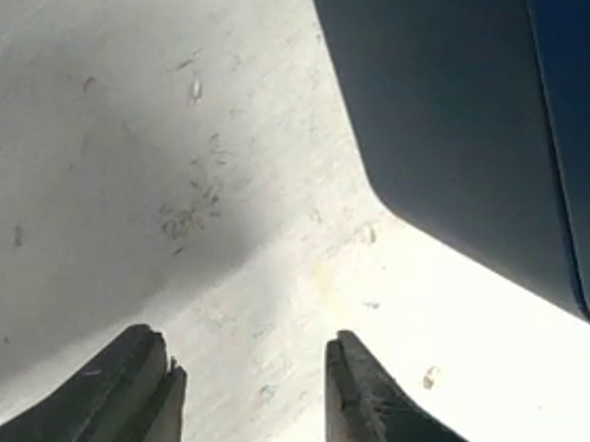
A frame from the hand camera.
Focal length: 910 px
Ranking the point at (150, 356) and the point at (302, 238) by distance from the camera, which comes out farther?
[a] the point at (302, 238)
[b] the point at (150, 356)
[a] the point at (302, 238)
Between the point at (506, 78) and the point at (479, 306), which is further from where the shot was taken?
[a] the point at (506, 78)
[b] the point at (479, 306)
[b] the point at (479, 306)
What's the distance from my viewpoint to the point at (546, 123)?
[a] 72 mm
[b] 122 mm
[c] 208 mm
[b] 122 mm
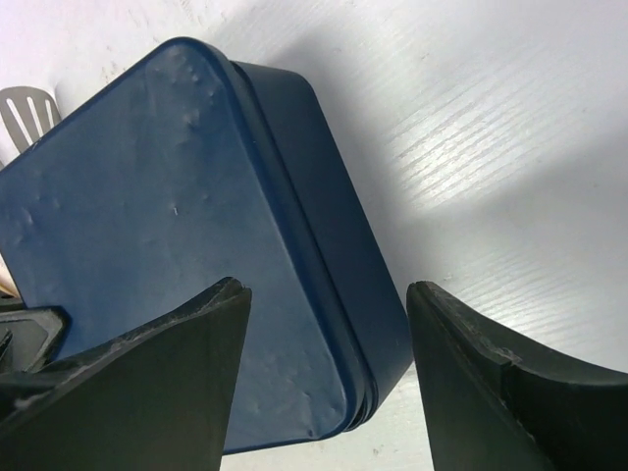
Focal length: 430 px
Ranking the point at (265, 438) and the point at (52, 446) by distance from the camera, which comes out farther?
[a] the point at (52, 446)
[b] the point at (265, 438)
[b] the point at (265, 438)
Between the point at (163, 342) and the point at (78, 37), which is further from where the shot was taken?
[a] the point at (78, 37)
[b] the point at (163, 342)
[a] the point at (78, 37)
What's the distance from my viewpoint to the point at (25, 343)?
[a] 409 mm
[b] 253 mm
[c] 157 mm
[d] 661 mm
[b] 253 mm
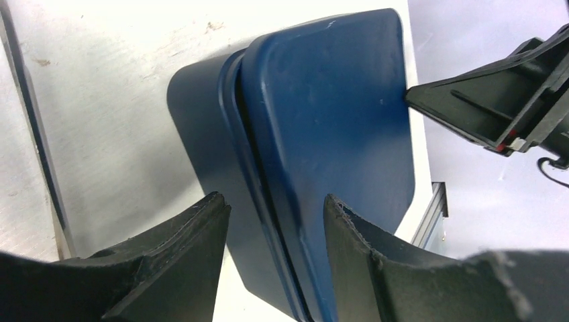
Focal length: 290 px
Ranking the point at (388, 180) and the point at (100, 184) by distance from the camera, which comes out farther?
[a] the point at (100, 184)
[b] the point at (388, 180)
[b] the point at (388, 180)
Between the point at (147, 243) and the point at (396, 72), which is further from where the shot was taken?
[a] the point at (147, 243)
[b] the point at (396, 72)
[b] the point at (396, 72)
What's the distance from my viewpoint to the point at (522, 163)?
[a] 478 mm
[b] 244 mm
[c] 63 mm
[d] 124 mm
[a] 478 mm
